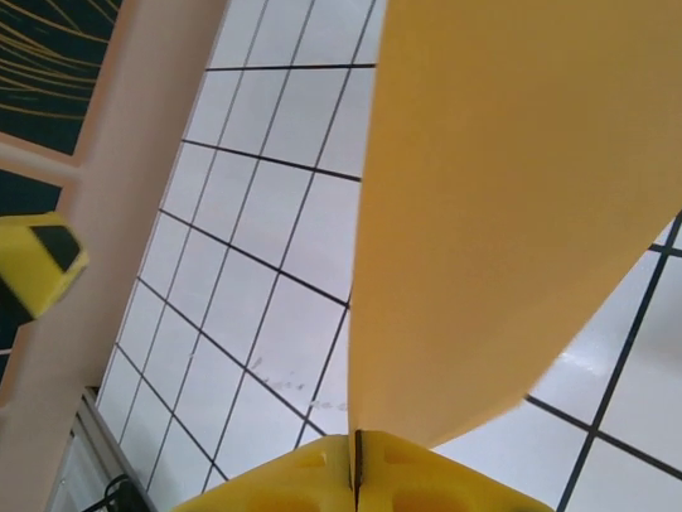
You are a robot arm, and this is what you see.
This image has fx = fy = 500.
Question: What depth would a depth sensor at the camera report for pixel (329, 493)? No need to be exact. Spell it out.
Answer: seven centimetres

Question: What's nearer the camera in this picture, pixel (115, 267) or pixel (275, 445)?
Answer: pixel (275, 445)

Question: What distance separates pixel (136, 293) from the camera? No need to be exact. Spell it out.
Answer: sixty-nine centimetres

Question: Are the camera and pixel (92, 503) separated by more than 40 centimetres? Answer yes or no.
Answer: yes

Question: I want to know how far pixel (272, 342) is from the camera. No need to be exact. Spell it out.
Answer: forty-six centimetres

